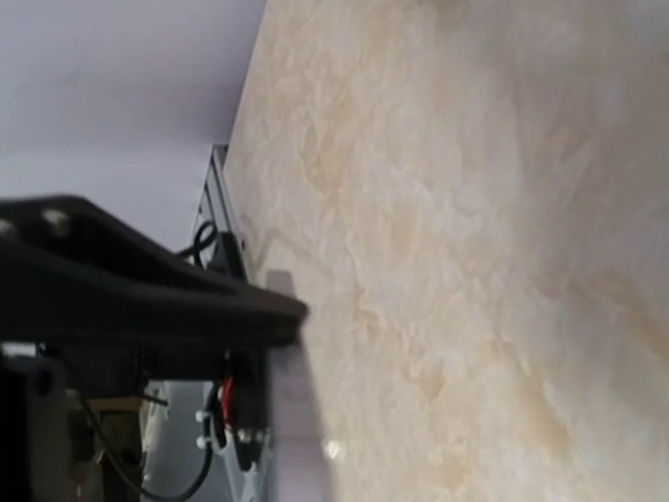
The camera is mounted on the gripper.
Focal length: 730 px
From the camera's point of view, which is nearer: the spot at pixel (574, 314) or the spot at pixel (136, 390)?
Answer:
The spot at pixel (574, 314).
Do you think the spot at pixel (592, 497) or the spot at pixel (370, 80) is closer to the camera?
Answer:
The spot at pixel (592, 497).
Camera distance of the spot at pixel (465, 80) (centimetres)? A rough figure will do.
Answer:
Approximately 28 centimeters.
